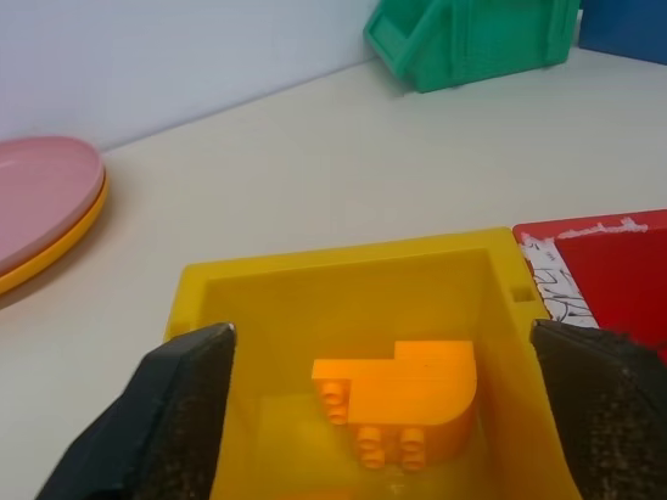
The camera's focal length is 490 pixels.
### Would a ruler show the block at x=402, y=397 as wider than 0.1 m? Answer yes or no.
no

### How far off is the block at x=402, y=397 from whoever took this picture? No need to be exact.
19 cm

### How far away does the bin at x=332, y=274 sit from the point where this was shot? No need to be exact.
19 cm

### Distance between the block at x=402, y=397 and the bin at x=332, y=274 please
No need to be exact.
6 cm

